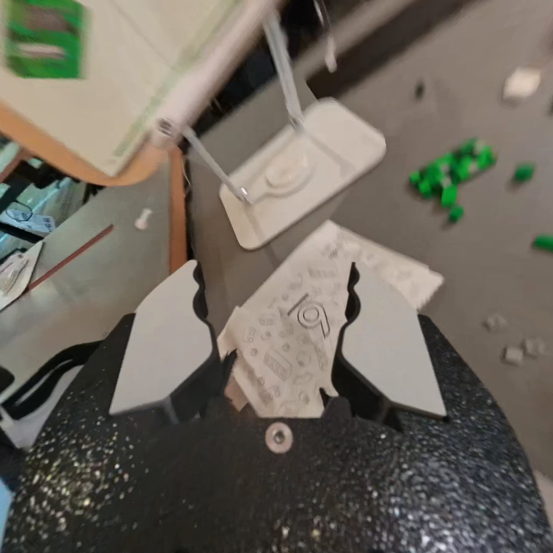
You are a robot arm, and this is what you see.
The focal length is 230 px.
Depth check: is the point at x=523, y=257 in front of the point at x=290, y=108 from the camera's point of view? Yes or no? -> Yes.
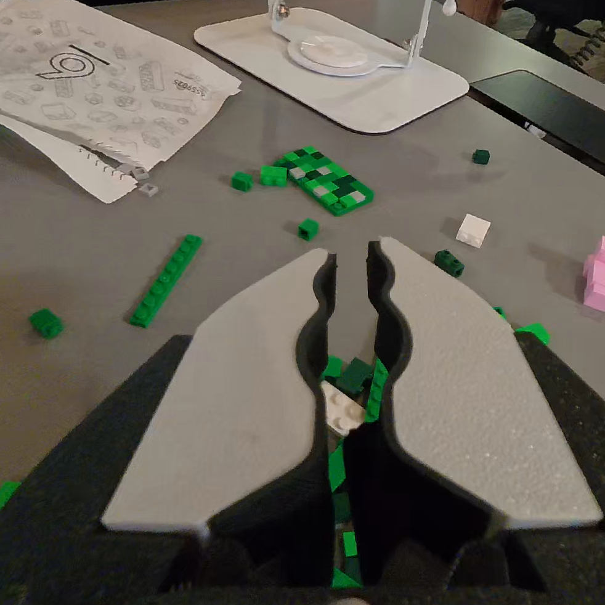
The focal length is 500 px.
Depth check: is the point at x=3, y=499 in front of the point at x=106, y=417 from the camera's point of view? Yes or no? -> No.
